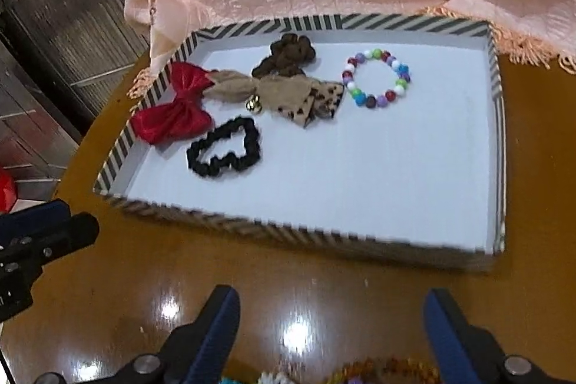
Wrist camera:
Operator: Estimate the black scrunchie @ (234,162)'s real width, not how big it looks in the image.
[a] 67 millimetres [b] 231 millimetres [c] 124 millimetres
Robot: [a] 67 millimetres
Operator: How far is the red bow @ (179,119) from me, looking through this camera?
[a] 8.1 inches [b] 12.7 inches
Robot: [b] 12.7 inches
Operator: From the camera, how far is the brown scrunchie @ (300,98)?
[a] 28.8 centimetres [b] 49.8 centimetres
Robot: [a] 28.8 centimetres
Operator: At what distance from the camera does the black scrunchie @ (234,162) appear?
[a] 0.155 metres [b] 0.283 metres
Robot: [b] 0.283 metres
